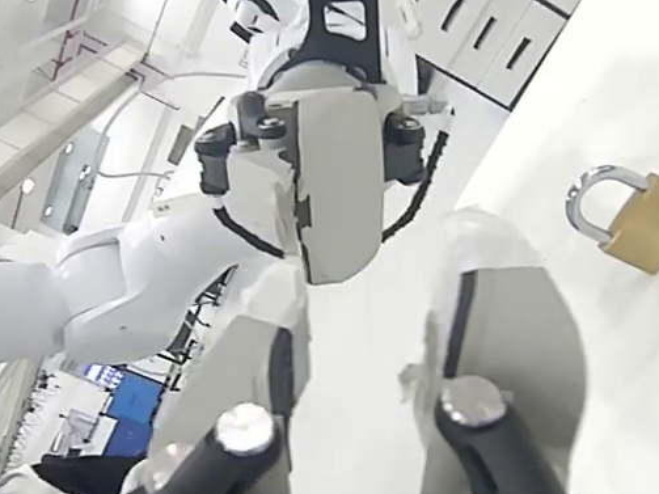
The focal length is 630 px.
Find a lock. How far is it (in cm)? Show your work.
Location: (643, 218)
Edge pixels: (608, 255), (651, 173)
Apparent size = √((651 - 608)² + (255 - 173)²) = 93 px
Real size ≈ 4.5 cm
Depth = focal length × real size / apparent size = 630 × 4.5 / 93 = 30.5 cm
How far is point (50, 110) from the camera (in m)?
5.93
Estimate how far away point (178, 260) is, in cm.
49.2
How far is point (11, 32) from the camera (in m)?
5.51
